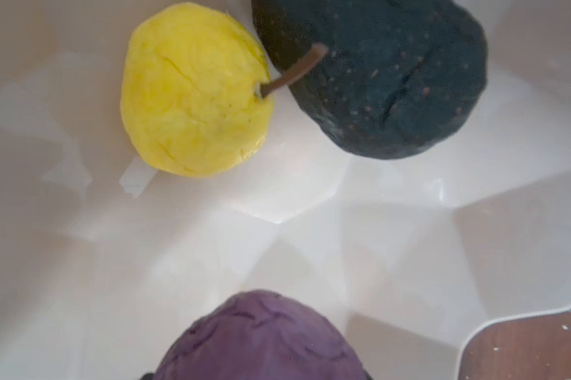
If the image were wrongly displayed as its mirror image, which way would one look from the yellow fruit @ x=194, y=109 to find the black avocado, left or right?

Left

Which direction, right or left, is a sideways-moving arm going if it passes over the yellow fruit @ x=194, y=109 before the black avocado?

Right

